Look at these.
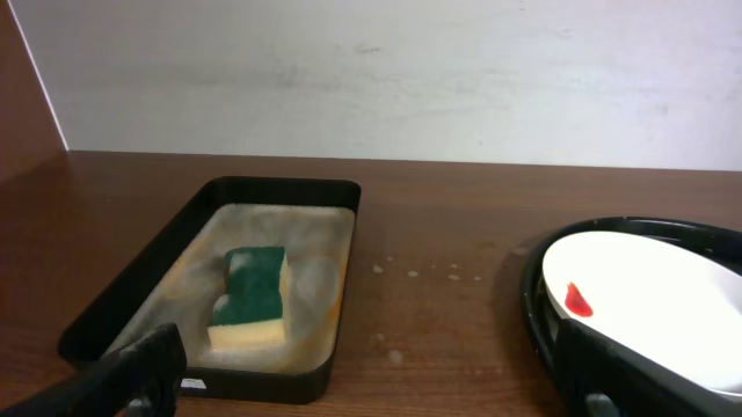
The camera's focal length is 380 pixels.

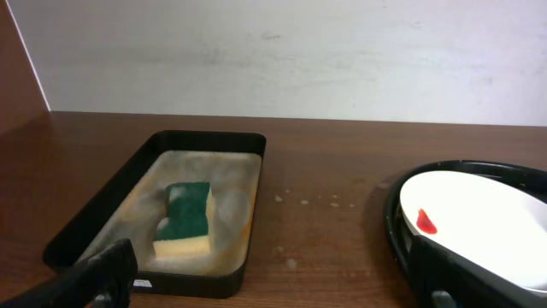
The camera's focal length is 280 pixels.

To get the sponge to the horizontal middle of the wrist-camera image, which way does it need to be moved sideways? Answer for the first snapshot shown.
right
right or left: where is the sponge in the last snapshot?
left
